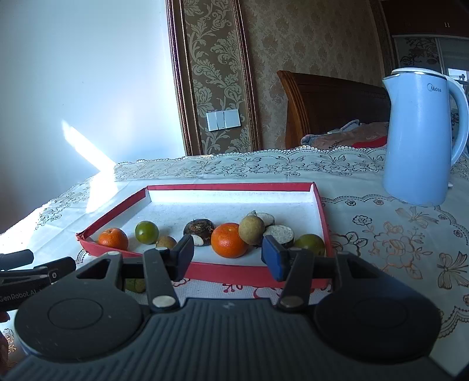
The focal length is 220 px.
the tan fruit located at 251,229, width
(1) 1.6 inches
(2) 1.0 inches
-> (2)
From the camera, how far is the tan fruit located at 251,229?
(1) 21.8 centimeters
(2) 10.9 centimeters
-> (1)
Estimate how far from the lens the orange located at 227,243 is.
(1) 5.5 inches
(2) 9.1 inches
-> (2)
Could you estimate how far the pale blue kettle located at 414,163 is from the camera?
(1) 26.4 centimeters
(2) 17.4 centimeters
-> (1)
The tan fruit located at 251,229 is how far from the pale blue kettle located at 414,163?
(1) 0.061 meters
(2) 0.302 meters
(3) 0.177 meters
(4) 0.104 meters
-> (2)
